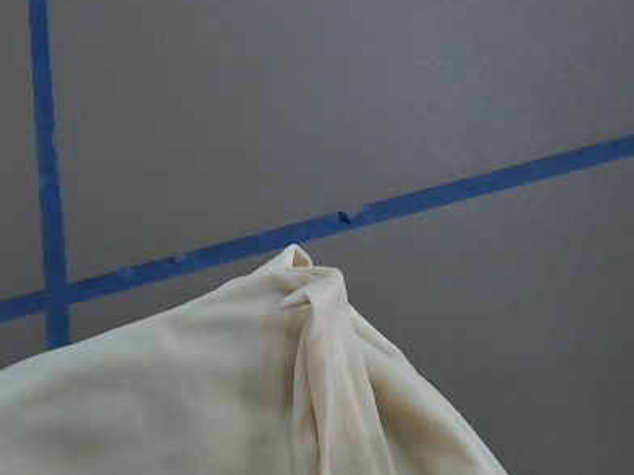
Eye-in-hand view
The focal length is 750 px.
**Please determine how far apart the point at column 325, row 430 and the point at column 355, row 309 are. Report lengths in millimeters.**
It comes to 60 mm.

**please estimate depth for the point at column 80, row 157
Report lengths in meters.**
Close to 0.356 m.

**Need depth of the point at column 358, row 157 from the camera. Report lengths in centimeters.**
Somewhere near 33.6 cm.

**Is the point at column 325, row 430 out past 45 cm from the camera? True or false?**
False.

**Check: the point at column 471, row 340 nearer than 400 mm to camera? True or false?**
True.

